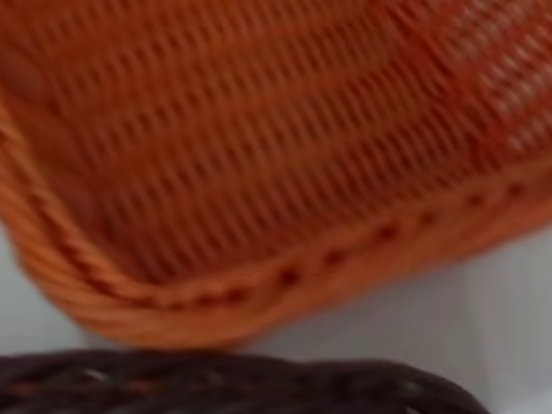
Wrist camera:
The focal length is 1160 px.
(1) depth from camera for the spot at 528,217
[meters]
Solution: Around 0.277 meters.
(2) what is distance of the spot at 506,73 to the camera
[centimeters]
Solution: It's 37.7 centimeters away.
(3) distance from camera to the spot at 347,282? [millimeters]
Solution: The camera is 260 millimeters from the spot at 347,282.
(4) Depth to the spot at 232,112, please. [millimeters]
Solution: I'd estimate 378 millimeters.
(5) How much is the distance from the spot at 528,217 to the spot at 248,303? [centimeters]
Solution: Just about 7.2 centimeters.
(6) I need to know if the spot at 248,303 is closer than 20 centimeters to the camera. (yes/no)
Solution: no
